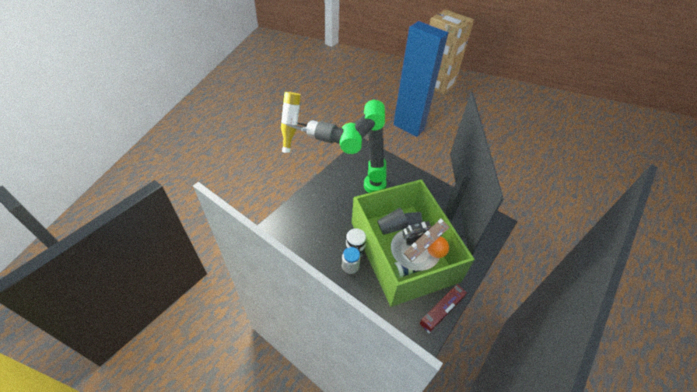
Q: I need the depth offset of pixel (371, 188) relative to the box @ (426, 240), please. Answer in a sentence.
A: Taking the box @ (426, 240) as the reference, pixel (371, 188) is farther away by 0.35 m.
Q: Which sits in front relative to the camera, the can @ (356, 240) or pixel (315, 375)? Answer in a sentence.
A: In this photo, of the can @ (356, 240) and pixel (315, 375), the one closer to the camera is the can @ (356, 240).
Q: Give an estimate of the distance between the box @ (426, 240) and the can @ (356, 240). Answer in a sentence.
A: The real-world distance between the box @ (426, 240) and the can @ (356, 240) is approximately 0.26 m.
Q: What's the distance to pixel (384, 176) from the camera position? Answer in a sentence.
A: The image puts pixel (384, 176) at a depth of 1.63 m.
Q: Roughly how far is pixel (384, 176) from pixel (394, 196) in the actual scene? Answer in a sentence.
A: Going straight from pixel (384, 176) to pixel (394, 196) covers 0.11 m.
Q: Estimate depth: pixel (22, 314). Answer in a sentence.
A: Looking through the camera, pixel (22, 314) is about 1.44 m away.
